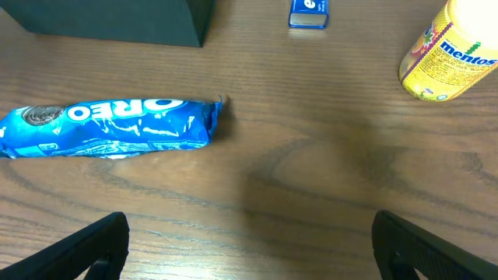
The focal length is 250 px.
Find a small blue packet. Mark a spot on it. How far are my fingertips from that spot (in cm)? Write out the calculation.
Where the fingertips would meet: at (246, 231), depth ≈ 9.5 cm
Small blue packet: at (308, 16), depth ≈ 25.1 cm
Forward = object depth − fingertip depth = 25.1 − 9.5 = 15.6 cm
Right of the fingertips ≈ 6.2 cm
Down from the fingertips ≈ -15.7 cm
Distance = √(forward² + right² + down²) = √(15.6² + 6.2² + (-15.7)²) = 23.0 cm
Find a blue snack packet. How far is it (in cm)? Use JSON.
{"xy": [127, 127], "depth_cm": 18.3}
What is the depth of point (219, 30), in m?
0.271
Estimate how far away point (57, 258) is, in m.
0.064
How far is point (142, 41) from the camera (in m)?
0.260
